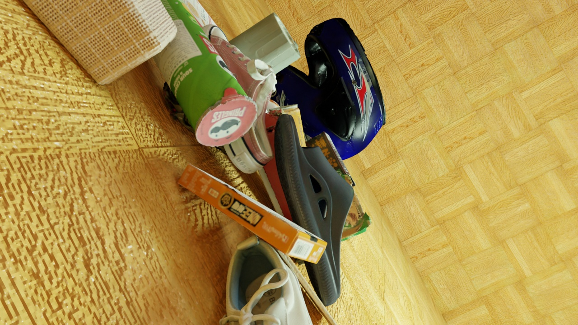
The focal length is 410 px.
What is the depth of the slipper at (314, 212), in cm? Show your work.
Opposite edges: (282, 114), (338, 297)
Real size across the view ≈ 25.9 cm
Apparent size = √((338 − 282)² + (297 − 114)²) = 191 px
Depth = focal length × real size / apparent size = 410 × 25.9 / 191 = 55.6 cm
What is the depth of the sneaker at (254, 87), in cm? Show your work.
Opposite edges: (218, 27), (244, 173)
Real size across the view ≈ 19.4 cm
Apparent size = √((244 − 218)² + (173 − 27)²) = 148 px
Depth = focal length × real size / apparent size = 410 × 19.4 / 148 = 53.7 cm
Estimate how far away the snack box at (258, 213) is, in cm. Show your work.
Opposite edges: (182, 174), (321, 257)
Real size across the view ≈ 16.5 cm
Apparent size = √((321 − 182)² + (257 − 174)²) = 162 px
Depth = focal length × real size / apparent size = 410 × 16.5 / 162 = 41.8 cm
